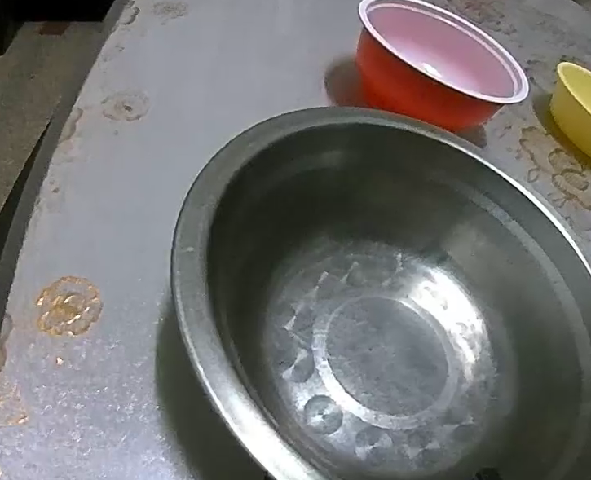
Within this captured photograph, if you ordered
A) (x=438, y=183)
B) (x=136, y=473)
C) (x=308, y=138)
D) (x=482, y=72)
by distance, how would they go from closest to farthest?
(x=136, y=473) < (x=308, y=138) < (x=438, y=183) < (x=482, y=72)

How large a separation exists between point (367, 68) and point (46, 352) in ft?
0.73

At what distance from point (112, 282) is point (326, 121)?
0.10 m

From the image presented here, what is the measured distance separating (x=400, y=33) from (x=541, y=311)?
0.22 meters

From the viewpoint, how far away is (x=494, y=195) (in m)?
0.21

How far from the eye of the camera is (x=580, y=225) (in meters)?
0.30

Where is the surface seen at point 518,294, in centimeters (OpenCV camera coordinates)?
(9.8, 2.2, 20.5)

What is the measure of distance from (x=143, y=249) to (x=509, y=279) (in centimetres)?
15.9

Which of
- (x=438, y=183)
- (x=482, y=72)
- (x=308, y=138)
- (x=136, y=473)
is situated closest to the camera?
(x=136, y=473)

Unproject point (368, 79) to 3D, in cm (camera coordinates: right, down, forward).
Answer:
(4.0, -9.6, 28.5)

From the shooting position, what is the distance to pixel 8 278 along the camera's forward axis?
0.585ft

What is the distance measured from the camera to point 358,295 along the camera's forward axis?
20.7 centimetres

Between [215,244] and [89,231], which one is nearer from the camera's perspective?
[215,244]

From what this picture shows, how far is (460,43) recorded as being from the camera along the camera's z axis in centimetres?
32.6

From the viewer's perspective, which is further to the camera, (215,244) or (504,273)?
(504,273)

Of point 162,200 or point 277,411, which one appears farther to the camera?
point 162,200

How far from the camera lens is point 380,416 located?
17.6 cm

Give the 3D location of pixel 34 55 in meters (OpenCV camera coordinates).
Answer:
(-0.938, -0.697, 1.533)

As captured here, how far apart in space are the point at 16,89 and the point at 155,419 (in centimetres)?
163.3

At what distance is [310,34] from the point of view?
35.0 cm

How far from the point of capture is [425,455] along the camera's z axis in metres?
0.17

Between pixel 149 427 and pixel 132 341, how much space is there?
0.109 ft

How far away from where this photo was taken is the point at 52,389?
0.514 ft
